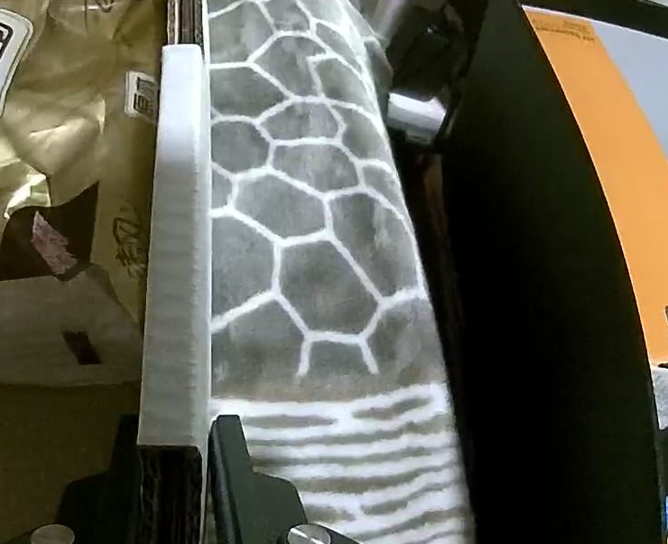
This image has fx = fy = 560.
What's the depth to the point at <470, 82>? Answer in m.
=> 0.218 m
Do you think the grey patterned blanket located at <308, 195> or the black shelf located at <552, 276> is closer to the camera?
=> The black shelf
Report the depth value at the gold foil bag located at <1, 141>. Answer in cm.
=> 10.7 cm
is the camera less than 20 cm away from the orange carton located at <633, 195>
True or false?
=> True
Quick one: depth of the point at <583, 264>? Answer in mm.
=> 136 mm
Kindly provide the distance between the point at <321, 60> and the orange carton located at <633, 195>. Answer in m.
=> 0.130 m
